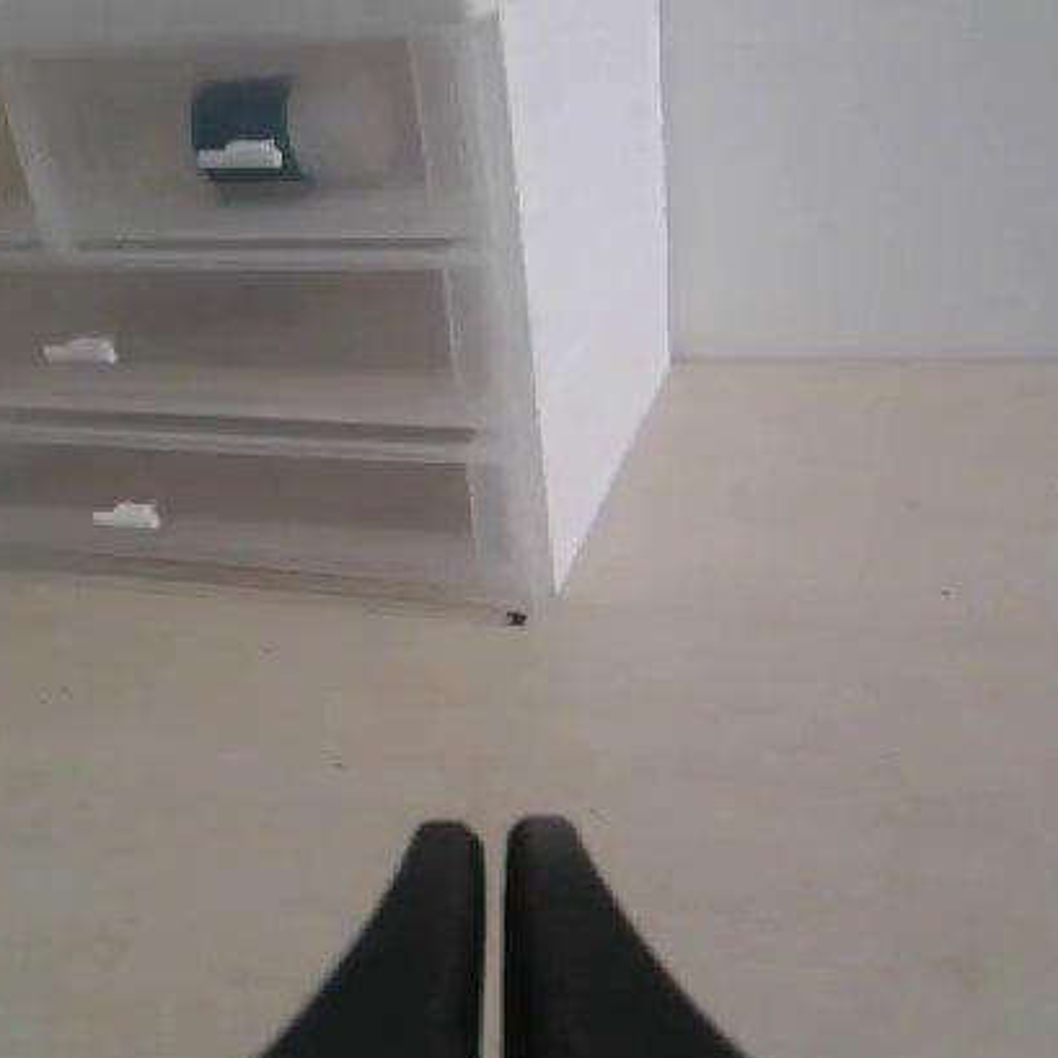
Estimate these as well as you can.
Does the teal bottle at (241, 122) measure wider than 9 centimeters across? (Y/N)
=> N
Work out how far the teal bottle at (241, 122) is from the camera's viewpoint.
=> 44.6 centimeters
